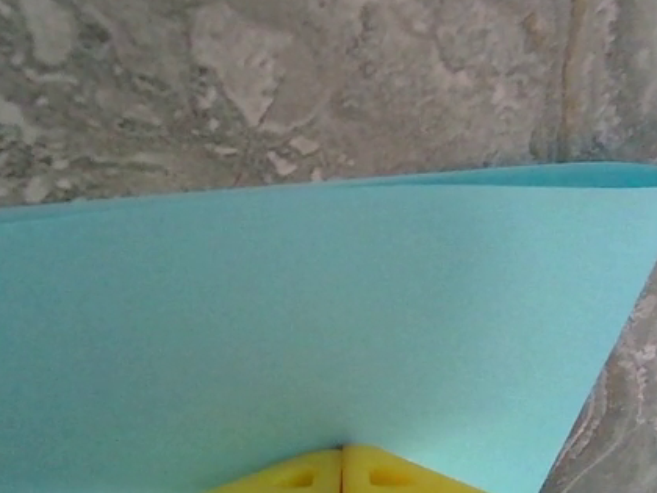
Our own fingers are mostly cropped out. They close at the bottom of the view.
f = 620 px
left/right shift for the unmarked teal paper at (82, 365) (mm)	left 26
the unmarked teal paper at (82, 365) distance from viewpoint (mm)	62
